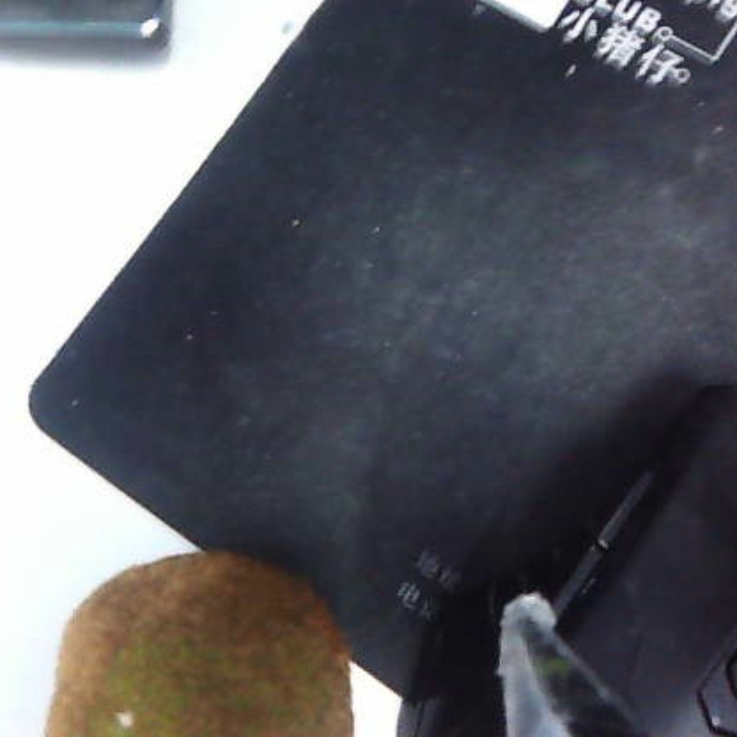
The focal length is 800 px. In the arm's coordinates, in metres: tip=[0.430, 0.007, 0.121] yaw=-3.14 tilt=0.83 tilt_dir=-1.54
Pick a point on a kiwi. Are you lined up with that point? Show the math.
Kiwi: at (199, 647)
Going straight down, the gripper lands at: (236, 596)
Error right in the picture ≈ -0.006 m
Error up in the picture ≈ -0.008 m
Picture right, in the arm's axes = (cos(yaw), sin(yaw)) = (cos(-3.14), sin(-3.14)) = (-1.000, -0.002)
Picture up, in the arm's axes = (-sin(yaw), cos(yaw)) = (0.002, -1.000)
Move = error right · picture right + error up · picture up = -0.006 · (-1.000, -0.002) + (-0.008) · (0.002, -1.000) = (0.006, 0.008) m
New position = tip + move = (0.430, 0.007) + (0.006, 0.008) = (0.436, 0.015) m
Distance to move = √(0.006² + 0.008²) = 0.010 m
Lined up (within 0.02 m)? 0.010 < 0.02, so yes
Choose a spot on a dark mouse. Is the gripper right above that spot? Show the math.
Dark mouse: at (711, 596)
Going straight down, the gripper lands at: (236, 596)
Error right in the picture ≈ 0.084 m
Error up in the picture ≈ 0.002 m
Picture right, in the arm's axes = (cos(yaw), sin(yaw)) = (cos(-3.14), sin(-3.14)) = (-1.000, -0.002)
Picture up, in the arm's axes = (-sin(yaw), cos(yaw)) = (0.002, -1.000)
Move = error right · picture right + error up · picture up = 0.084 · (-1.000, -0.002) + 0.002 · (0.002, -1.000) = (-0.084, -0.002) m
New position = tip + move = (0.430, 0.007) + (-0.084, -0.002) = (0.346, 0.005) m
Distance to move = √((-0.084)² + (-0.002)²) = 0.084 m
Lined up (within 0.02 m)? 0.084 ≥ 0.02, so no
